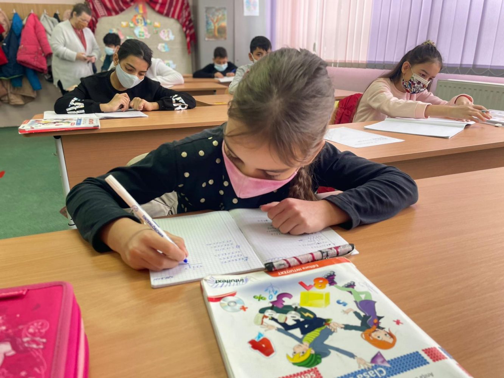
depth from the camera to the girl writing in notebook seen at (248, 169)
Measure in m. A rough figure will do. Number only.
0.80
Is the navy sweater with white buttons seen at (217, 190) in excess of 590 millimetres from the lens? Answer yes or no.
Yes
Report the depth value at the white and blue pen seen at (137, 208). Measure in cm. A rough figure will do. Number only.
65
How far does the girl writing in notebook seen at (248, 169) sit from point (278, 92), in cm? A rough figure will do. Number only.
15
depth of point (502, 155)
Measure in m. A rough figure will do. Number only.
1.43
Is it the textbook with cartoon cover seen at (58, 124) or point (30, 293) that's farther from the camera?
textbook with cartoon cover seen at (58, 124)
